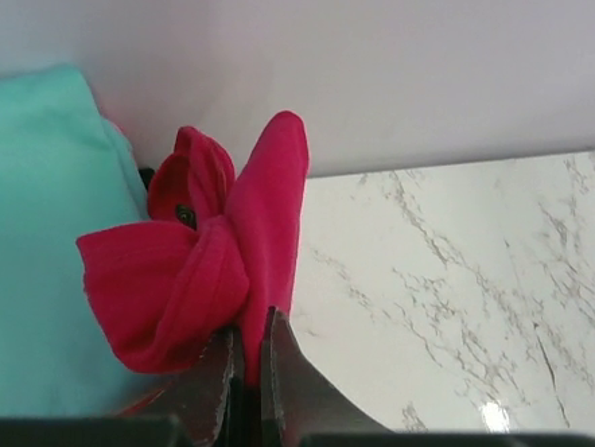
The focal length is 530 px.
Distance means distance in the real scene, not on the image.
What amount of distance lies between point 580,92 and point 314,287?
291 millimetres

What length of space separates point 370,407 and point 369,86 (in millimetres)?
261

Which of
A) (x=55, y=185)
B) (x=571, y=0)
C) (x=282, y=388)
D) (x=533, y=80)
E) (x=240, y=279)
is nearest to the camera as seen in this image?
(x=282, y=388)

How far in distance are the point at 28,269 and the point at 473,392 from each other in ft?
1.279

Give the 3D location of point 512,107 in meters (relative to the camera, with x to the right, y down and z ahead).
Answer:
(0.188, -0.102, 0.483)

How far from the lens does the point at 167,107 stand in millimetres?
351

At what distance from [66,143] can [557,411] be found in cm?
47.8

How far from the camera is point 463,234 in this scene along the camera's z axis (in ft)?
1.750

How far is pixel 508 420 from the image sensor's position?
1.565 ft

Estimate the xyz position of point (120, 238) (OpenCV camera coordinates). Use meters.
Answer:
(-0.051, 0.004, 0.149)

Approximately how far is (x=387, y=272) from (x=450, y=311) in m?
0.070

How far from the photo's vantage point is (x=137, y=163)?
0.414 metres

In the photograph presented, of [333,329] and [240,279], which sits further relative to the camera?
[333,329]

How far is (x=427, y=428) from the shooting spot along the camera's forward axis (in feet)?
1.488

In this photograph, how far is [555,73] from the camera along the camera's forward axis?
0.442 meters

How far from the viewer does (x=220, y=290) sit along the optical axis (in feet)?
0.424

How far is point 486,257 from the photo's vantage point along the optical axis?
532 mm

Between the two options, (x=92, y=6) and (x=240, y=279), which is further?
(x=92, y=6)

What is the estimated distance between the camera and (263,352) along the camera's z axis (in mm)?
108

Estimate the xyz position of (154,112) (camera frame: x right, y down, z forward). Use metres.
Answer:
(-0.096, -0.074, 0.352)

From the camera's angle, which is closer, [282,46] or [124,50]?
[124,50]

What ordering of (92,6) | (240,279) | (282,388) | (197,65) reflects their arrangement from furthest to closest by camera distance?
(197,65), (92,6), (240,279), (282,388)

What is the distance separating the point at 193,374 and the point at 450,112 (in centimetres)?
41.7
